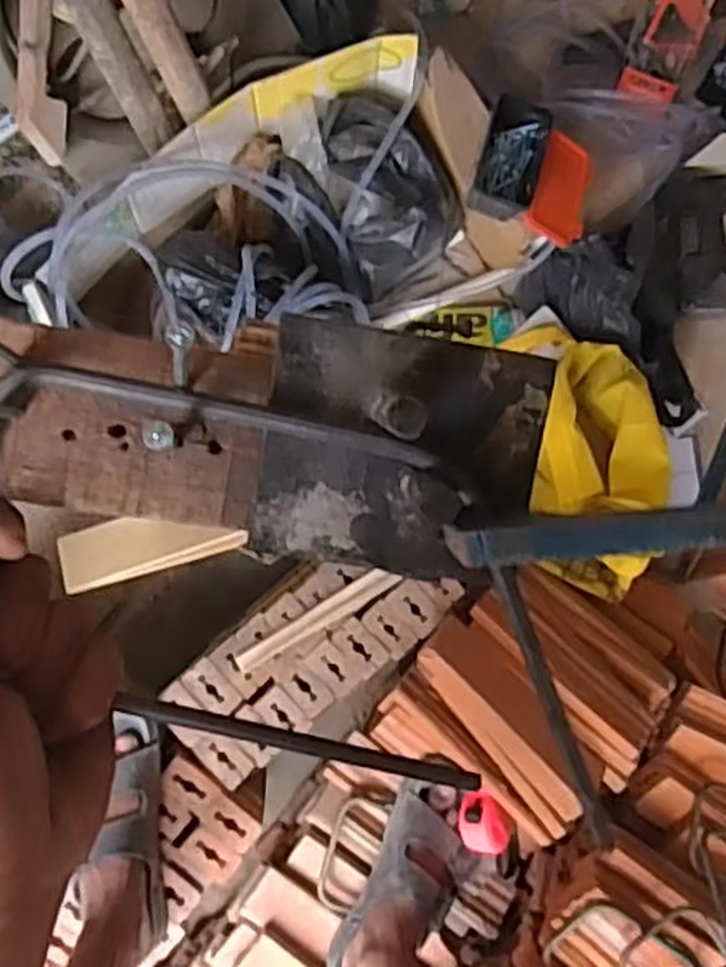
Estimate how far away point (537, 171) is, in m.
1.10
